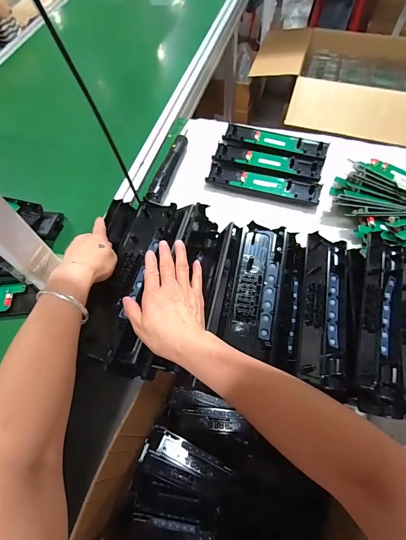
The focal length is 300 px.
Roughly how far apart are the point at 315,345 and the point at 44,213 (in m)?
0.569

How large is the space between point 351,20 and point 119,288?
257.9 cm

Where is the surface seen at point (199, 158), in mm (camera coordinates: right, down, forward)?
(-8, -262, 714)

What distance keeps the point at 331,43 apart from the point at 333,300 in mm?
1744

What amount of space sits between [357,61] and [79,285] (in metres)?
1.958

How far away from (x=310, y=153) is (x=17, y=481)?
0.742 metres

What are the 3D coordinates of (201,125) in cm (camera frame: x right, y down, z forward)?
(-0.3, -36.4, 76.9)

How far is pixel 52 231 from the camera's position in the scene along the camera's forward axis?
613 mm

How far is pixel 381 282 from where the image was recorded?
47.9 centimetres

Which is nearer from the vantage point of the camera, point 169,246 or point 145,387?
point 169,246

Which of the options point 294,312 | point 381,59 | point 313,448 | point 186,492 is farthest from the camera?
point 381,59

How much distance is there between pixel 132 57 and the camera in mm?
1527

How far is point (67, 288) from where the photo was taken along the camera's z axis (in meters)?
0.324

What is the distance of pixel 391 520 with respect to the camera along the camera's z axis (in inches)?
8.52

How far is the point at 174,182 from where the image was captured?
0.693 meters

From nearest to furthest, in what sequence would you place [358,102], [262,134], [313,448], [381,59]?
[313,448] → [262,134] → [358,102] → [381,59]

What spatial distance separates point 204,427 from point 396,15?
2.552m

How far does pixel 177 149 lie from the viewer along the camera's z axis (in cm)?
70.0

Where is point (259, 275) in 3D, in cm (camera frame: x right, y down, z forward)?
(8.7, 0.9, 46.5)

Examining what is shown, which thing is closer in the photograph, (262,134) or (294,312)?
(294,312)

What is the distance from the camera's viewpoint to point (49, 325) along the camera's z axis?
288 mm

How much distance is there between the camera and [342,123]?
1321 mm

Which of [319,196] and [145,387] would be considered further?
[145,387]
